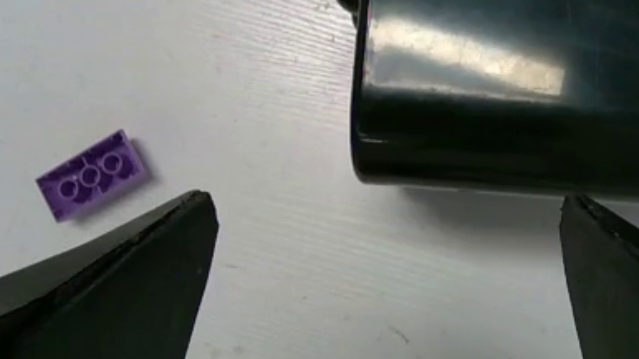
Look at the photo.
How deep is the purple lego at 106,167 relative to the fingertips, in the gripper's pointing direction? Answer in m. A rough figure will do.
roughly 0.16 meters

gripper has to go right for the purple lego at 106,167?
no

